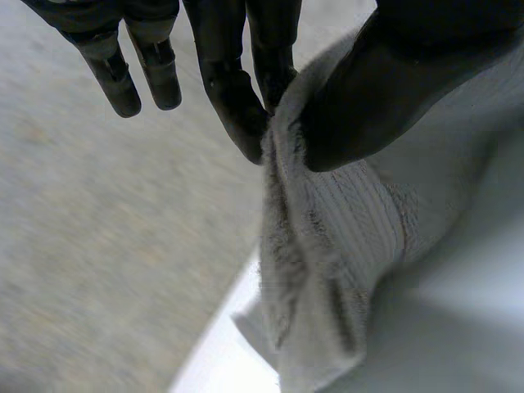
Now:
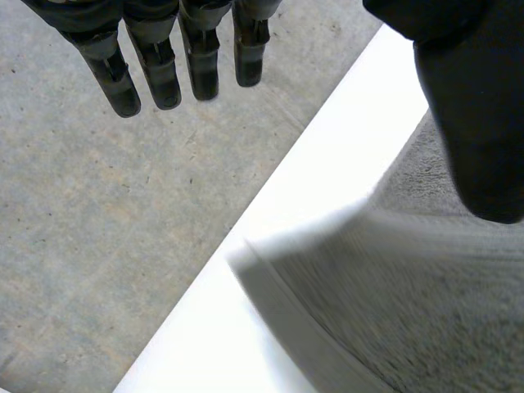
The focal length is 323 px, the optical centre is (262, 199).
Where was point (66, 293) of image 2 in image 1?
[106, 332]
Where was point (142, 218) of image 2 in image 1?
[168, 259]
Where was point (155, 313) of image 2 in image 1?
[185, 346]
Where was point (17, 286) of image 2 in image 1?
[65, 329]
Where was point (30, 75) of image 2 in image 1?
[67, 144]
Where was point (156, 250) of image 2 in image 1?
[182, 288]
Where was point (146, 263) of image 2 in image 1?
[173, 300]
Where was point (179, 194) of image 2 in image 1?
[199, 235]
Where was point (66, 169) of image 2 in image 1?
[100, 222]
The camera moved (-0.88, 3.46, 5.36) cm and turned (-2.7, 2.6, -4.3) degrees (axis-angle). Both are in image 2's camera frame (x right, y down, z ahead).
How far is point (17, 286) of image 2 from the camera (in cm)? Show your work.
Same point in image 1: (65, 329)
Lens distortion: small
With the camera's turn undone = (65, 329) rotated by (2.7, -2.6, 4.3) degrees = (39, 299)
Disparity in x = 39 - 17 = 22 px
Pixels from centre = 39 - 262 = -223 px
Depth = (focal length × move right - pixels from centre × move ahead) / disparity = (323 × (-0.88) - (-223) × 5.36) / 22 = (-284.24 - (-1195.28)) / 22 = 911.04 / 22 = 41.4 cm
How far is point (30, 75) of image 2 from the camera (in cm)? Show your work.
Same point in image 1: (67, 144)
Lens distortion: small
With the camera's turn undone = (67, 144) rotated by (2.7, -2.6, 4.3) degrees = (50, 111)
Disparity in y = 111 - 75 = 36 px
Pixels from centre = 111 - 199 = -88 px
Depth = (focal length × move down - pixels from centre × move ahead) / disparity = (323 × 3.46 - (-88) × 5.36) / 36 = (1117.58 - (-471.68)) / 36 = 1589.26 / 36 = 44.1 cm
